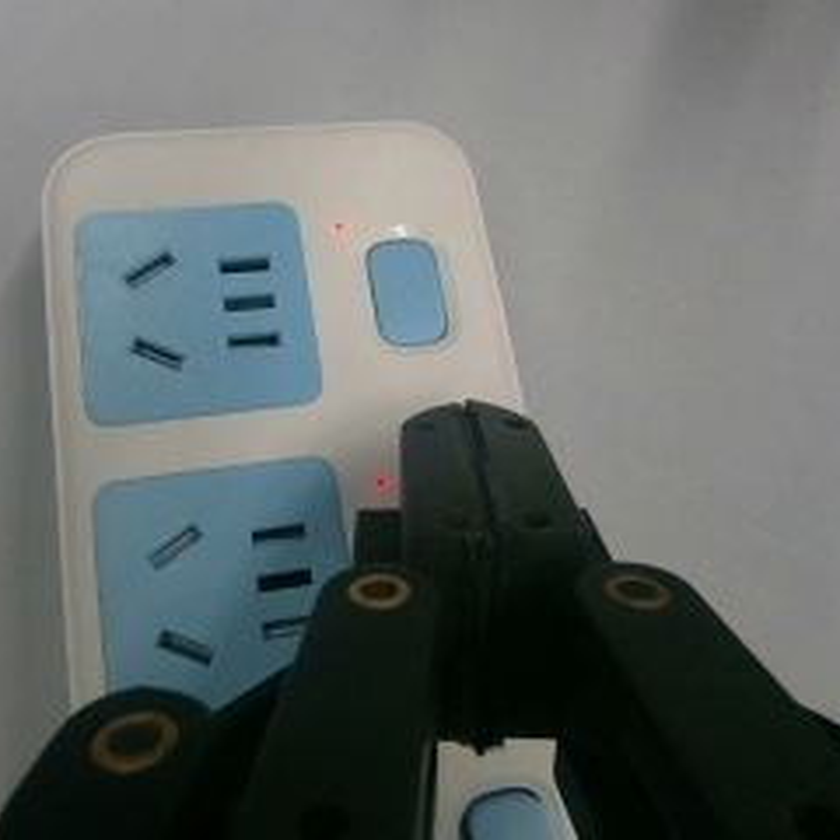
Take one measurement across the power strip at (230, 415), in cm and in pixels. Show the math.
Real size: about 6.8 cm
Opposite edges: (54, 427), (518, 398)
Apparent size = sqrt((518 - 54)^2 + (427 - 398)^2) = 465 px
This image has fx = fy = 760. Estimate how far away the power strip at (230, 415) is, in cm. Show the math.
Distance = focal length * real size / apparent size = 760 * 6.8 / 465 = 11.1 cm
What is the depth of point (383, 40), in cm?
16.5
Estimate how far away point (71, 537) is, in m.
0.103
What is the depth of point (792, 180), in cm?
17.1
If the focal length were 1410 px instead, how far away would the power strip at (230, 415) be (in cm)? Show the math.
Distance = focal length * real size / apparent size = 1410 * 6.8 / 465 = 20.6 cm
